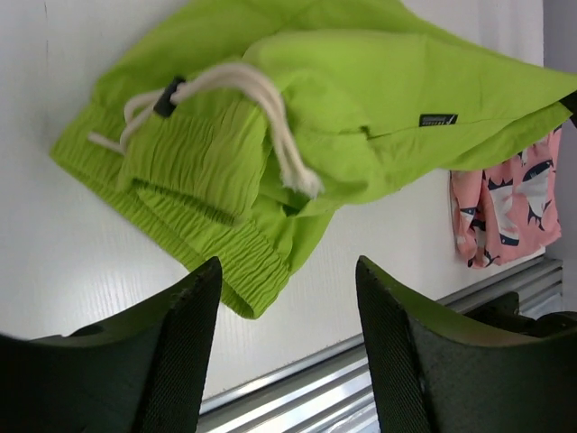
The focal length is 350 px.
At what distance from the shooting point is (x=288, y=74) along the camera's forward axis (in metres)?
0.164

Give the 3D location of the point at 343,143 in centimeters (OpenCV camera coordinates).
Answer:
(3.1, -4.1, 20.2)

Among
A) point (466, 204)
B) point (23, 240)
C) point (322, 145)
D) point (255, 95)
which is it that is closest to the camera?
point (255, 95)

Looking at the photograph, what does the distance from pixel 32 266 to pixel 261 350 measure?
0.207 meters

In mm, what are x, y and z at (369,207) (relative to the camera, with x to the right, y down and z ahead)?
(94, -11, 418)

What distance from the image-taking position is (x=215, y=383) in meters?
0.322

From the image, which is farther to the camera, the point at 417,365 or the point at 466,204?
the point at 466,204

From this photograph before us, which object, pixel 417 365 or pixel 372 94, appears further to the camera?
pixel 372 94

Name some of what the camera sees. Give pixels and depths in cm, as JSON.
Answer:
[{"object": "gathered waistband", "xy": [195, 161], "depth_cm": 20.1}]

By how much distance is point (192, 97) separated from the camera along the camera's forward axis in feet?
0.599

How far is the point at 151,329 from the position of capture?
0.245 ft

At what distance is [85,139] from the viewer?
238mm

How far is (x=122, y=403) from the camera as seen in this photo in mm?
63

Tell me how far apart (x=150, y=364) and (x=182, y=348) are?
0.021 m

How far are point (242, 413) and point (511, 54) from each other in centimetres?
68.2

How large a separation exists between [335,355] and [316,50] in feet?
1.087

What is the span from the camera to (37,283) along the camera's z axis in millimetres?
244

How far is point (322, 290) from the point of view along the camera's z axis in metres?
0.385
